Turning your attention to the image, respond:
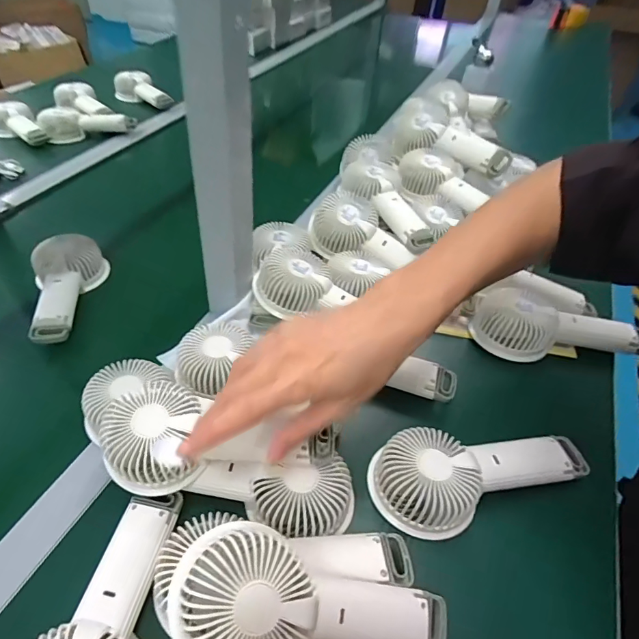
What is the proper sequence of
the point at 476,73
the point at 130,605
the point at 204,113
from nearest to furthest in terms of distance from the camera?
the point at 130,605 → the point at 204,113 → the point at 476,73

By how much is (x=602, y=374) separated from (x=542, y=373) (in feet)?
0.20

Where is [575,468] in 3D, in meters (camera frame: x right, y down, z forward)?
(0.217, 0.130, 0.381)

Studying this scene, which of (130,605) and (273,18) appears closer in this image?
(130,605)

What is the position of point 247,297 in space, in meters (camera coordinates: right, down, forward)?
(-0.085, -0.023, 0.498)

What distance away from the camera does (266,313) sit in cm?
49.1

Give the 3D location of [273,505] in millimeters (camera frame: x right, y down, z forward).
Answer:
(-36, 143, 316)

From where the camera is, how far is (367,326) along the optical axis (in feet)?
1.00

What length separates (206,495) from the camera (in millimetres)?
334

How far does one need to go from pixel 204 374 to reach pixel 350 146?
1.551ft

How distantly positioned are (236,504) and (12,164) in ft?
2.38

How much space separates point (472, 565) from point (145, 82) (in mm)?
1092

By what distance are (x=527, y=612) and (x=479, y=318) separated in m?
0.29

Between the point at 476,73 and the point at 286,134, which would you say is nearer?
the point at 476,73

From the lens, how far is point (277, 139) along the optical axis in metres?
1.89

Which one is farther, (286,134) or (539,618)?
(286,134)

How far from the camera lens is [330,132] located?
1993 mm

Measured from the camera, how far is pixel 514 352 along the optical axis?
0.50 metres

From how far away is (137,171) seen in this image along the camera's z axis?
860 mm

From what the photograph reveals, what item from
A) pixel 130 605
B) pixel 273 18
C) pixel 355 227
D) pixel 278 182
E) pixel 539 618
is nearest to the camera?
pixel 130 605

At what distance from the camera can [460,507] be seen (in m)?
0.34

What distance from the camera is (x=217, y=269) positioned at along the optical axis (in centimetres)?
49.2

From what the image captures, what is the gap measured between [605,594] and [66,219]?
34.33 inches
